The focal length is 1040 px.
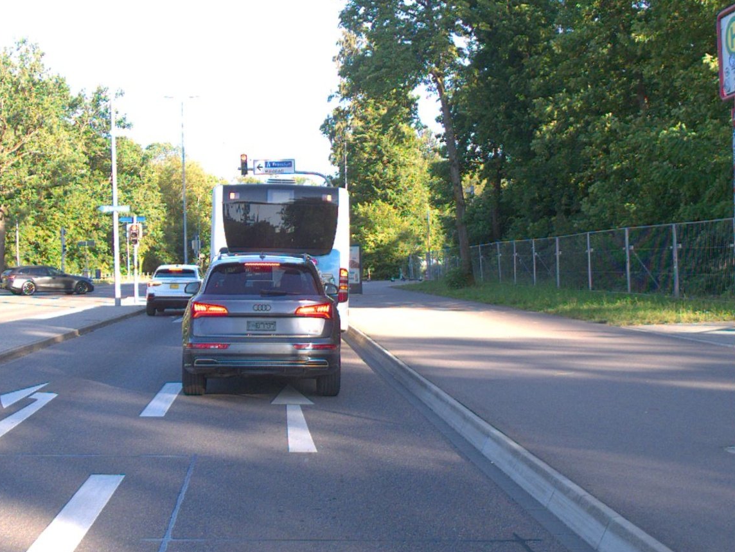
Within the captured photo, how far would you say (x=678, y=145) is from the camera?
26.1 metres

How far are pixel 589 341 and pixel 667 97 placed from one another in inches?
744

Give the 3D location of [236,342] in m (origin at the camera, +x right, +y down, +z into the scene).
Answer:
(-1.46, 0.70, 11.44)

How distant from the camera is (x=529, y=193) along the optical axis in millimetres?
45207

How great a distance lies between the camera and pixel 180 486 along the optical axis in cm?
718

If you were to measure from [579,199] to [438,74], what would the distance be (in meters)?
8.61

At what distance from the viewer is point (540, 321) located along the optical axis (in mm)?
22455

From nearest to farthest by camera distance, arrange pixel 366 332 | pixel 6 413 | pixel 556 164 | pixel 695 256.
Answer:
pixel 6 413 → pixel 366 332 → pixel 695 256 → pixel 556 164

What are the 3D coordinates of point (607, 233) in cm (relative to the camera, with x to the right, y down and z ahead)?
(836, -141, 3701)

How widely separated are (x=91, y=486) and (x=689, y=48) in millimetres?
25597

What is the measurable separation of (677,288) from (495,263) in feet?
77.7

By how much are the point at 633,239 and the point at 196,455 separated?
83.5 feet

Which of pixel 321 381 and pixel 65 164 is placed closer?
pixel 321 381

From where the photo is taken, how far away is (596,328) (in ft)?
65.1

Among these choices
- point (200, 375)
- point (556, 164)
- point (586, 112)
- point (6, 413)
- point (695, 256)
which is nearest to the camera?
point (6, 413)

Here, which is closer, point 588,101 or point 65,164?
point 588,101

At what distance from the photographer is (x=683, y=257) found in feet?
98.5

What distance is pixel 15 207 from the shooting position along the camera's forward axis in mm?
72024

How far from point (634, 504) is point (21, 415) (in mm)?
6455

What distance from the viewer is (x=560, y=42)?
3486 centimetres

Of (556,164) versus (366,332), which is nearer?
(366,332)

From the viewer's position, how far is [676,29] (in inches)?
1077

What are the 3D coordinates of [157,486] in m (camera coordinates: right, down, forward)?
(-1.44, 1.37, 7.06)
